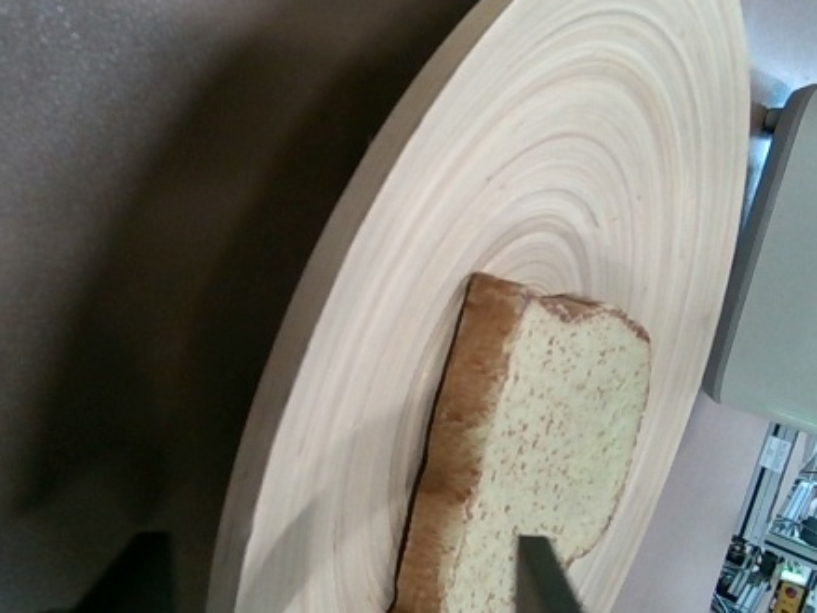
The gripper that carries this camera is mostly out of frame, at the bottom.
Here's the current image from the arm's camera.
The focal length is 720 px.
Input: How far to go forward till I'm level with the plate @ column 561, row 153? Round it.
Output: The plate @ column 561, row 153: 6 cm.
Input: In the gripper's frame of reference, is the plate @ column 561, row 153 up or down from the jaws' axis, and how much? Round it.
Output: It's 11 cm up.
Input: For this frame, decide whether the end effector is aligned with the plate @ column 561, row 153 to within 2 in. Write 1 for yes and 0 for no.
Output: 0
